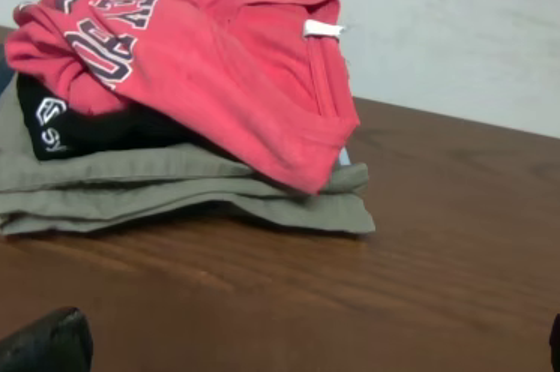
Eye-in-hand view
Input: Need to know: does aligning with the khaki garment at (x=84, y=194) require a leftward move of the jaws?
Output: Yep
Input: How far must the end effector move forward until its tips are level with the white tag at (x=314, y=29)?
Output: 30 centimeters
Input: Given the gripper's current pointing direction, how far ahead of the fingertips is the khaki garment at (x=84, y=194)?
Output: 19 centimeters
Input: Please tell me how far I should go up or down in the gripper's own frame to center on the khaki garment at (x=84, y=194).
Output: Down 8 centimeters
